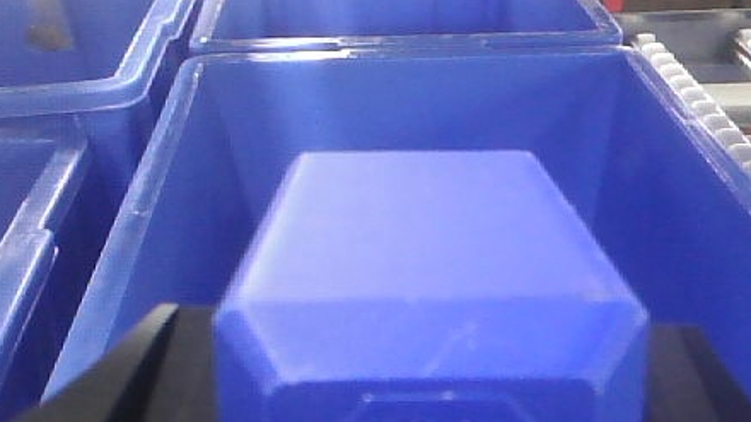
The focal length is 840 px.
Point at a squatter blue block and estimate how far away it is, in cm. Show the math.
Pixel: (430, 337)
Edge pixels: (221, 396), (640, 396)
Span in pixels = 640 - 221 = 419 px
Actual span ≈ 4.0 cm
Depth = focal length · actual span / span in pixels = 840 · 4.0 / 419 = 8.0 cm
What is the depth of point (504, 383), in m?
0.07
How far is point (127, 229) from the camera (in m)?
0.43
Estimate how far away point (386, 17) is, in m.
1.10
